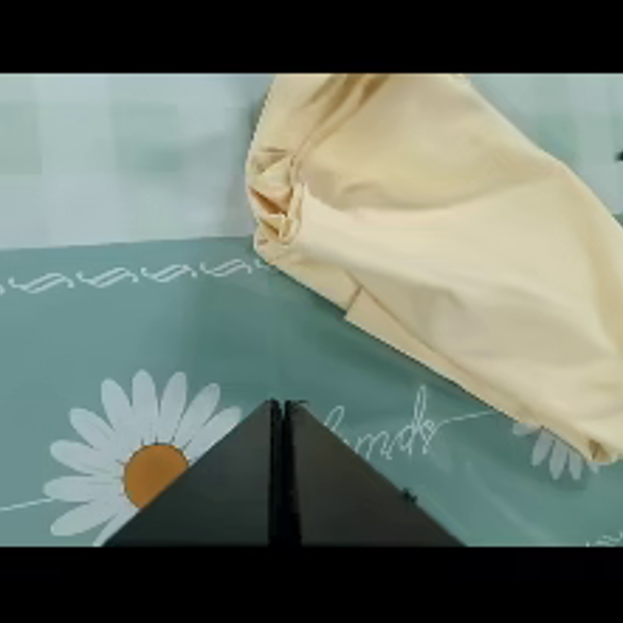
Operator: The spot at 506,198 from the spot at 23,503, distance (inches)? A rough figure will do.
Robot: Straight line: 13 inches.
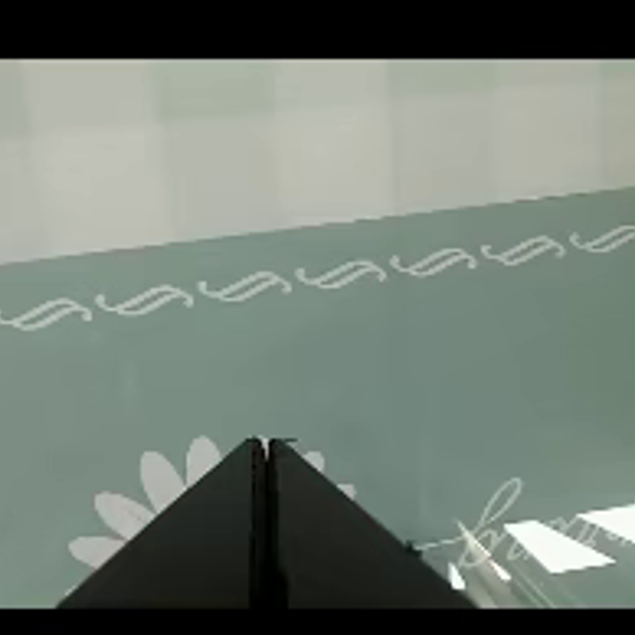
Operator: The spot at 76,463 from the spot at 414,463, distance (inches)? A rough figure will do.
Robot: Straight line: 5 inches.
